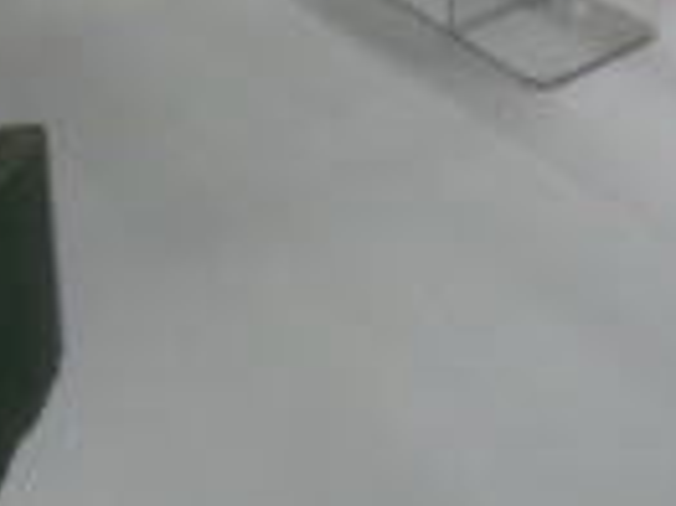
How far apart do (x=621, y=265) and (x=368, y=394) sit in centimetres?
7.9

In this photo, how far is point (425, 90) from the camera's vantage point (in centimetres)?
35.0

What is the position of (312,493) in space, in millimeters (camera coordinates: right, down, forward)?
(-5, 50, 243)

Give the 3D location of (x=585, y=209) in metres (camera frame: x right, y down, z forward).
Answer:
(0.068, -0.013, 0.309)

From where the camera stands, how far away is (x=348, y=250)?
0.297 m

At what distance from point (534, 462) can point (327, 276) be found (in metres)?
0.072

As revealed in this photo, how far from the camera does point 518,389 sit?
0.263 meters

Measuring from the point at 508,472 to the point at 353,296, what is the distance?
0.062 meters

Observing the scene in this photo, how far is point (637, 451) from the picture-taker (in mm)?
251

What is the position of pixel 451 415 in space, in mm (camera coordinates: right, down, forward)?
(26, 36, 258)

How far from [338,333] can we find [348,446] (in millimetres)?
33

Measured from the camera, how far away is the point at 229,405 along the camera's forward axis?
0.852 ft

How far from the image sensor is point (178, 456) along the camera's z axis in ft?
0.819

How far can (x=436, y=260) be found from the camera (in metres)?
0.294

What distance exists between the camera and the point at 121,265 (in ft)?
0.961

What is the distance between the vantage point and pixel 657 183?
31.8cm
